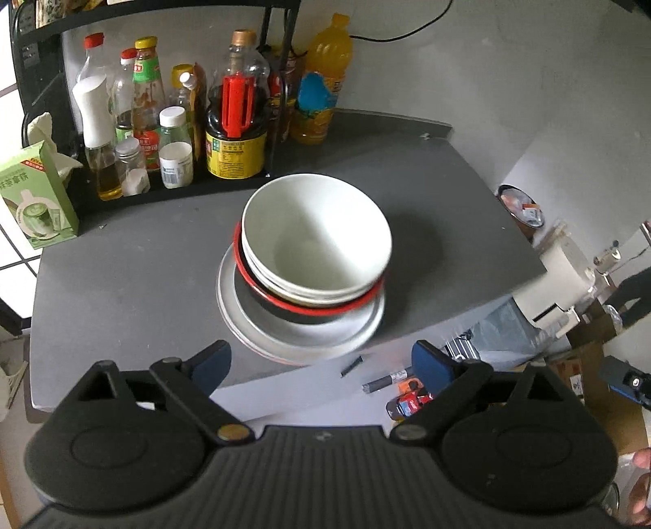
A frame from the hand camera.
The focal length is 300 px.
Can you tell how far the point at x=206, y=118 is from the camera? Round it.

39 centimetres.

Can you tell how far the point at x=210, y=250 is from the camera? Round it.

41 centimetres.

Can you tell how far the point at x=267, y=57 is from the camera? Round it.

41 centimetres.

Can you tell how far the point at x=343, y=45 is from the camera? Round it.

43 centimetres.

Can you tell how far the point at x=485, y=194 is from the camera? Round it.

68 centimetres.

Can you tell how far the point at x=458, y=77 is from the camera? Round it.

63 centimetres.

